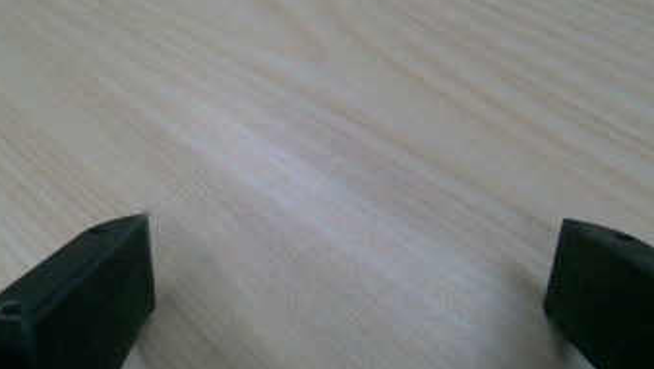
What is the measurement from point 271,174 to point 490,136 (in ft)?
0.208

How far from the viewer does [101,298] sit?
65 millimetres

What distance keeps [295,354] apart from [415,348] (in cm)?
2.7

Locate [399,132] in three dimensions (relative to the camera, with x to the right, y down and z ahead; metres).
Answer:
(0.021, -0.015, 0.123)

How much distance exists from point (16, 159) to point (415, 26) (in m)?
0.130

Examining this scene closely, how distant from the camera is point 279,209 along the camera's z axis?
0.358 ft

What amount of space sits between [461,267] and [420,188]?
0.023m

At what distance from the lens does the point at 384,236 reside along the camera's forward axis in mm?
107

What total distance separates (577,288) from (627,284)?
0.012m

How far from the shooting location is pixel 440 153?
0.393 feet

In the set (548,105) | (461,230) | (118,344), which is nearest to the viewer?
(118,344)

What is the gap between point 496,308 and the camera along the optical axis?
98 mm

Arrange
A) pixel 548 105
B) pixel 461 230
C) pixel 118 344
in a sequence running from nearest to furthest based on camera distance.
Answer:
pixel 118 344 < pixel 461 230 < pixel 548 105

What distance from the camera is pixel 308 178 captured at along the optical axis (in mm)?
114

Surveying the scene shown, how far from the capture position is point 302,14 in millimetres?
147

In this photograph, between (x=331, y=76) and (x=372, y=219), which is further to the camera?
(x=331, y=76)

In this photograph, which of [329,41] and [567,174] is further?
[329,41]

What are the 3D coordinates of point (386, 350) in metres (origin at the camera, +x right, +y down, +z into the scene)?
(0.013, 0.037, 0.093)

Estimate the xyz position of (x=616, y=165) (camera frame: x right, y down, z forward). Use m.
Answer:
(0.080, -0.005, 0.120)

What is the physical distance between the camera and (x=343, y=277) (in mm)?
101

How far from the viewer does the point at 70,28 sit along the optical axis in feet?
0.460

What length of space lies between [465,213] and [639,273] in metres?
0.049
